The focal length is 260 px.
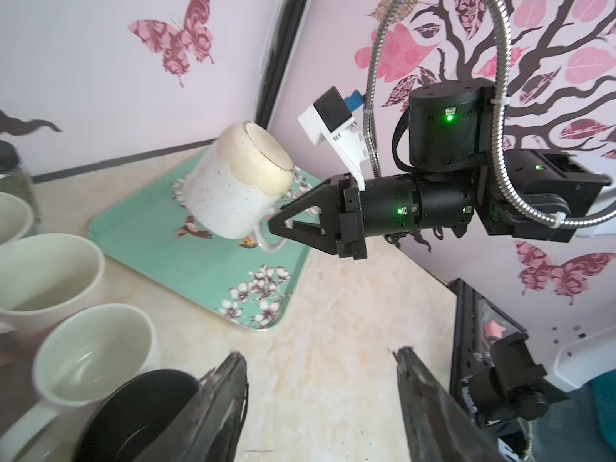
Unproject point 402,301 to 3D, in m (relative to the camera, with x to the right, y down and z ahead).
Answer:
(0.207, 0.141, 0.555)

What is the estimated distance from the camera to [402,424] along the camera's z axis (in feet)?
1.260

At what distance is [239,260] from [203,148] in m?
0.319

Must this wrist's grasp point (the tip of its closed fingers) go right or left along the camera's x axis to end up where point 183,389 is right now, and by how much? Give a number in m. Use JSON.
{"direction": "left", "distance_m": 0.114}

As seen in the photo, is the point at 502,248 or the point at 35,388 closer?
the point at 35,388

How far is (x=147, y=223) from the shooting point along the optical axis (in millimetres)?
428

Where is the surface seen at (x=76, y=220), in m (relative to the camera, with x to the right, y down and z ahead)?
(-0.337, -0.016, 0.391)

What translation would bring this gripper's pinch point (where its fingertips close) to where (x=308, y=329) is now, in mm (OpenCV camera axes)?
(-1, 101, 327)

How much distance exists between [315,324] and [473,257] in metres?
0.491

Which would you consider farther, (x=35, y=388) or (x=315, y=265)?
(x=315, y=265)

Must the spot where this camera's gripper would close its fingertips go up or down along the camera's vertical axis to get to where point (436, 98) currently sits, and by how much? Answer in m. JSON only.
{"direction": "up", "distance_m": 0.144}

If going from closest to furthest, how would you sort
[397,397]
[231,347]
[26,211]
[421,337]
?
[26,211]
[231,347]
[397,397]
[421,337]

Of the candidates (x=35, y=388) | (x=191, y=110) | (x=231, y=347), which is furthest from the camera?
(x=191, y=110)

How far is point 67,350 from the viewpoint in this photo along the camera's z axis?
0.860 feet

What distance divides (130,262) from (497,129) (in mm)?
455

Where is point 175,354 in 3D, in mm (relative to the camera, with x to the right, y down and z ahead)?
(-163, 141, 332)

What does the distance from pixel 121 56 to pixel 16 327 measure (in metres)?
0.424

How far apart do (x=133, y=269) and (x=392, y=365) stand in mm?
427

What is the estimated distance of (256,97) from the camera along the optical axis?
771 millimetres

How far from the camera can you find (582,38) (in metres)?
0.416

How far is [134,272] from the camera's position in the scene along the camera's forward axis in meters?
0.376

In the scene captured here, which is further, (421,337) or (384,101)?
(384,101)

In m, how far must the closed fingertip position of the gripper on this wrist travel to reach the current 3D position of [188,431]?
0.046

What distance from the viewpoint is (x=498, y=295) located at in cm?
67.2

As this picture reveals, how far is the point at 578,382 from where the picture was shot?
31.9cm

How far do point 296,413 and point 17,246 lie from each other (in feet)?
1.104

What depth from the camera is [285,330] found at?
0.408m
